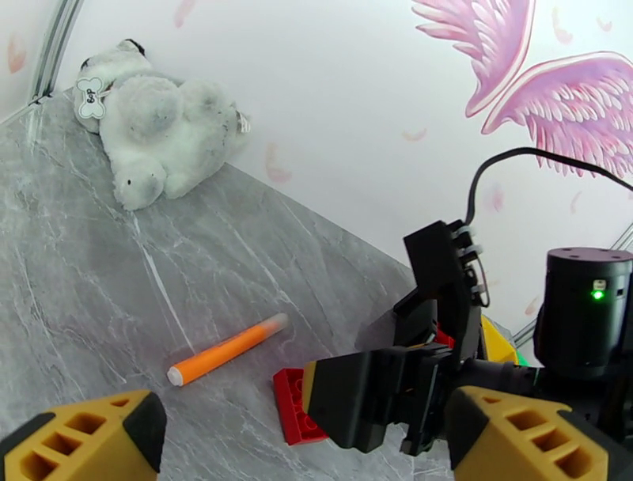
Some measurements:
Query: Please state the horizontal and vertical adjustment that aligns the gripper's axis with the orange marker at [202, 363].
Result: Left by 7.9cm / down by 9.7cm
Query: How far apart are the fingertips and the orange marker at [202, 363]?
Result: Around 16.5cm
